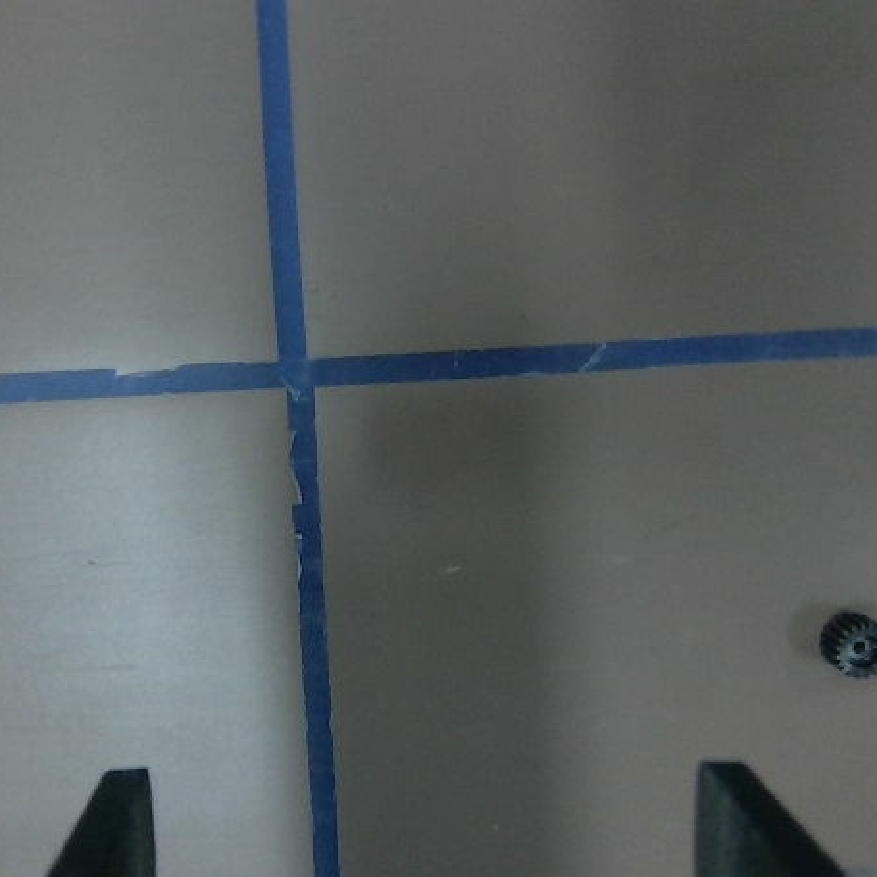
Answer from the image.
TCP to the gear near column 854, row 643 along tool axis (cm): 16
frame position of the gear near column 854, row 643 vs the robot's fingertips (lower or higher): higher
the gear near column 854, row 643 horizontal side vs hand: right
